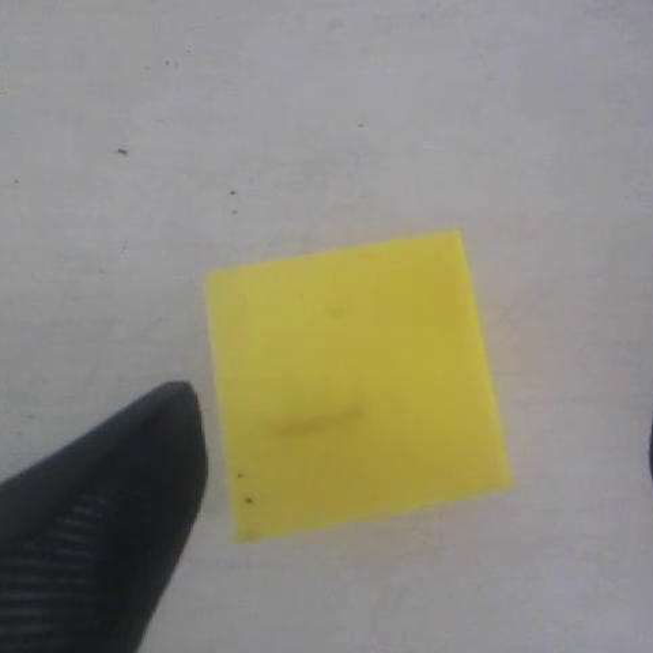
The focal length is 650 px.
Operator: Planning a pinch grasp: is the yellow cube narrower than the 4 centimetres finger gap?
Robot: no
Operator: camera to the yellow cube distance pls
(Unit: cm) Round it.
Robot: approx. 15 centimetres
